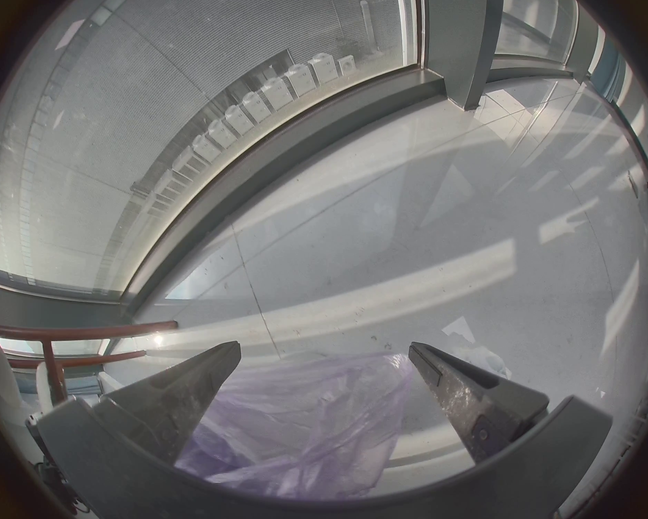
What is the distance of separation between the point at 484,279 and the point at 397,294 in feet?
0.515

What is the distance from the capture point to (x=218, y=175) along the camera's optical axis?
384 millimetres

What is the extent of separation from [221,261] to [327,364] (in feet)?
1.084

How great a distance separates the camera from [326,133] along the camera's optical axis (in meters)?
0.337

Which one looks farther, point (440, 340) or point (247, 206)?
point (247, 206)

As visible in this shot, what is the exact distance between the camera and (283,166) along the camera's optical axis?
1.213ft

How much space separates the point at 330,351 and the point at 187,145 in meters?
0.514

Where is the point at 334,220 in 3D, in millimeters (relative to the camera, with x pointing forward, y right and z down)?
(331, 19, -74)

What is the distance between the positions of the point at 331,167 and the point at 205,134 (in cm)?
29.0

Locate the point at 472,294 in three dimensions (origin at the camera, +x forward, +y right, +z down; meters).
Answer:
(0.239, 0.245, 0.057)

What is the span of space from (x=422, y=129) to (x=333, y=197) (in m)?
0.259

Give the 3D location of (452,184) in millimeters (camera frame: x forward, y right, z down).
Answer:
(276, 241, -142)

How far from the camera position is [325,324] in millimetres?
302

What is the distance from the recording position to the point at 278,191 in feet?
1.251

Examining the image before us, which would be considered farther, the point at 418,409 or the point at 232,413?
the point at 232,413

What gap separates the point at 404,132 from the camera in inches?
12.55

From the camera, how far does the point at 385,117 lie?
1.107 feet

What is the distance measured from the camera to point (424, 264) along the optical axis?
27.2 centimetres

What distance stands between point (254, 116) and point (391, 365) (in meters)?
0.557

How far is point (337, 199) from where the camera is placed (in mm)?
336

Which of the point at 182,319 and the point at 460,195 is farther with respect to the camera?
the point at 182,319
